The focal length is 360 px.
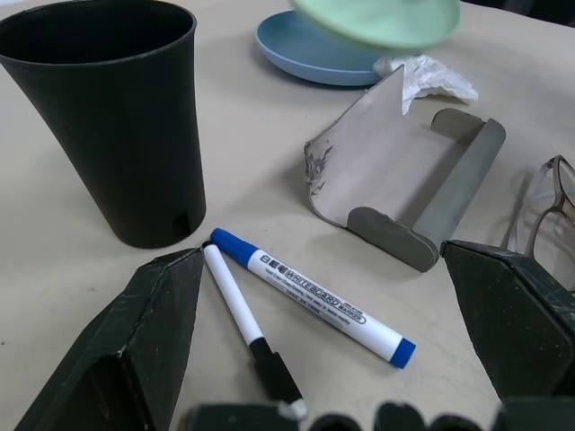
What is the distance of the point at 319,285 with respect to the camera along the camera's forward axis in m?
0.17

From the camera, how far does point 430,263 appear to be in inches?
7.29

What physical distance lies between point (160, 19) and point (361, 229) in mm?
147

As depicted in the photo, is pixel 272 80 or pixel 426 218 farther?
pixel 272 80

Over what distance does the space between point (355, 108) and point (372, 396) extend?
16.5 centimetres

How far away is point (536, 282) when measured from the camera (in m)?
0.07

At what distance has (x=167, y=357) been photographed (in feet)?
0.24

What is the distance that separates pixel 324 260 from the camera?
0.640ft

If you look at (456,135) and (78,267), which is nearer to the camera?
(78,267)

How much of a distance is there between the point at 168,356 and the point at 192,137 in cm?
12.3

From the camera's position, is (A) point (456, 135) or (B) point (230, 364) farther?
(A) point (456, 135)

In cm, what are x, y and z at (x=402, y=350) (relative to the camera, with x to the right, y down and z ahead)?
(4.9, 5.7, 15.1)

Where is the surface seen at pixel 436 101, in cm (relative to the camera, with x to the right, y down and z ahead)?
(13.6, -10.6, 32.2)

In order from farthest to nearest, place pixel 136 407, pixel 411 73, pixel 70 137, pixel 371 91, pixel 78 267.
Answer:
pixel 411 73 → pixel 371 91 → pixel 78 267 → pixel 70 137 → pixel 136 407

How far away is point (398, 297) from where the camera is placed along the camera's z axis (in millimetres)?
181

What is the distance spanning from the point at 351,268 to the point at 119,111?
133mm

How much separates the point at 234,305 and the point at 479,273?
112 mm

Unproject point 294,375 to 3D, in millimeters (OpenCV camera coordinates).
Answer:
(3, 68, 152)

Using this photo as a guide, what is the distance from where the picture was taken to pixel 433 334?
167mm

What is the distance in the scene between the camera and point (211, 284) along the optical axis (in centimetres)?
18.2

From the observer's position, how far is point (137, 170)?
15.5 cm

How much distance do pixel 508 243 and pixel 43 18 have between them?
0.26m

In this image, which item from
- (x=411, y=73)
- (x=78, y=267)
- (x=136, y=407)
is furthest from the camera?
(x=411, y=73)
